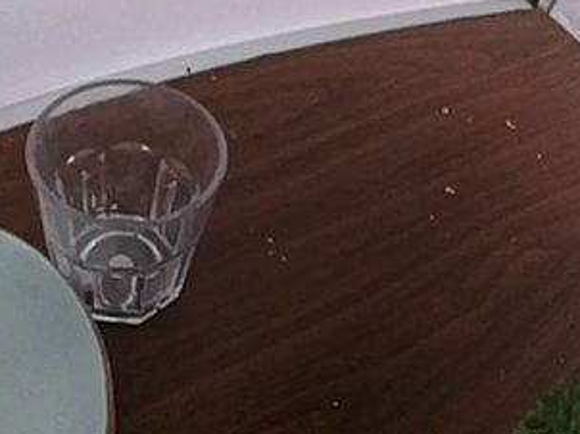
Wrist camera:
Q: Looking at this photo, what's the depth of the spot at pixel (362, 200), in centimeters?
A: 39.9 centimeters
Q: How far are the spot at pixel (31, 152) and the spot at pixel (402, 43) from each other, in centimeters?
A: 36.2 centimeters
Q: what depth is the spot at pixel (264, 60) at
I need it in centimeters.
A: 46.5 centimeters
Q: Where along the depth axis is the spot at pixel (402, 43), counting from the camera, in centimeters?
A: 52.8 centimeters
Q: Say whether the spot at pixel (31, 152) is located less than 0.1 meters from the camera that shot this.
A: no
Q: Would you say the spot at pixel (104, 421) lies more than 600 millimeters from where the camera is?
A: no
